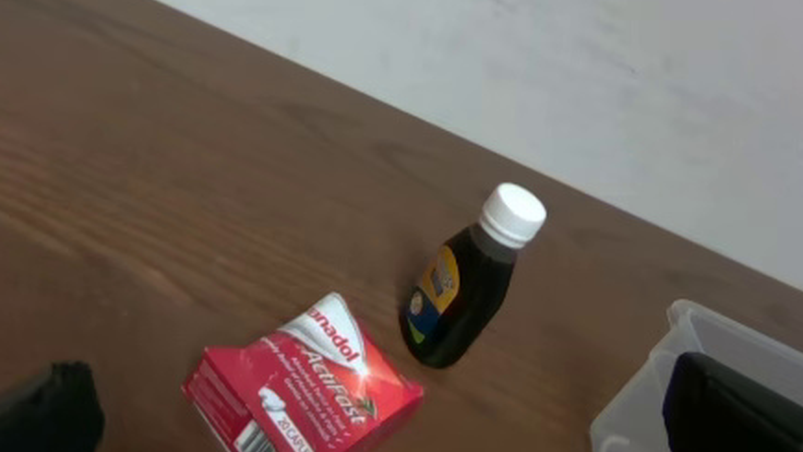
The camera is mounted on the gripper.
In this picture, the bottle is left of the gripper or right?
right
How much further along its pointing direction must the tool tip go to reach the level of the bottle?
about 7.6 inches
